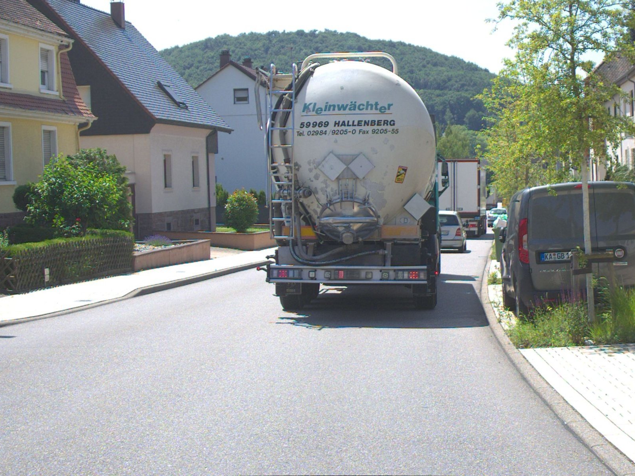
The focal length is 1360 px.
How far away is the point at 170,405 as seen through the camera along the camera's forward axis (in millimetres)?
11133

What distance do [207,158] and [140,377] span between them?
45.0m

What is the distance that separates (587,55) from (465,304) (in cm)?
832

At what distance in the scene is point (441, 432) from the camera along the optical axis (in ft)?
31.8

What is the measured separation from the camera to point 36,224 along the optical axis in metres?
34.8

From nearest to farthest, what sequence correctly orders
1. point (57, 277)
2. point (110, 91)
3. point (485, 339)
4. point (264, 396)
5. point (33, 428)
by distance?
point (33, 428) < point (264, 396) < point (485, 339) < point (57, 277) < point (110, 91)

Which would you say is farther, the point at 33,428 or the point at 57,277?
the point at 57,277

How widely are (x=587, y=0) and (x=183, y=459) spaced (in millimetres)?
9118

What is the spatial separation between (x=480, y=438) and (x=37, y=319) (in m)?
11.7

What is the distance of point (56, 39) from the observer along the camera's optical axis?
39696 mm

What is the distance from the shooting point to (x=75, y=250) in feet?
94.4

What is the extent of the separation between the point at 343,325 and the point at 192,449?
10324 millimetres

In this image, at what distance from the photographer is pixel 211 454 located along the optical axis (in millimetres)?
8775

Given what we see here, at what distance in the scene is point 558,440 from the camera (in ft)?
31.1

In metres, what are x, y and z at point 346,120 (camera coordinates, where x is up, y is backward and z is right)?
(1.64, -19.05, 0.41)

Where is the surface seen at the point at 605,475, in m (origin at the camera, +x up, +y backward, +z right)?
(-1.42, -8.19, 1.73)

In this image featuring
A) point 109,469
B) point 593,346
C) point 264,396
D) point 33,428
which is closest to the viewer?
point 109,469

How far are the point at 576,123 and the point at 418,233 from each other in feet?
15.0

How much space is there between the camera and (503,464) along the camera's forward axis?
8.40 meters

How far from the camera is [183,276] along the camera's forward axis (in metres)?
31.3

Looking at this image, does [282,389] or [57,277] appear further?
[57,277]

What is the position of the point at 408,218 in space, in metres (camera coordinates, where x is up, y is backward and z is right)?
(0.28, -19.76, 1.32)

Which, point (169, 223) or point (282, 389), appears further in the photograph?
point (169, 223)
